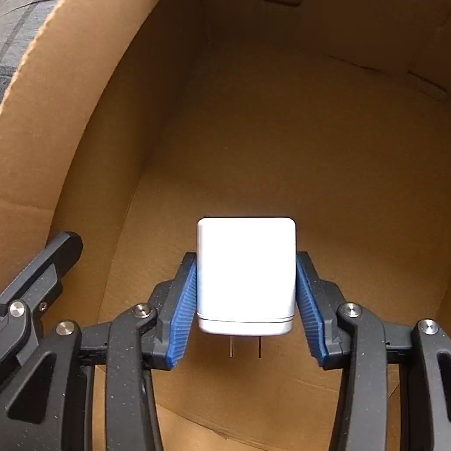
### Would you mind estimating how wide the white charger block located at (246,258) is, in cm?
4 cm

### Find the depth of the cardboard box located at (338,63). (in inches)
6 in

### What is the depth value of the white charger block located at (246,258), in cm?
10 cm

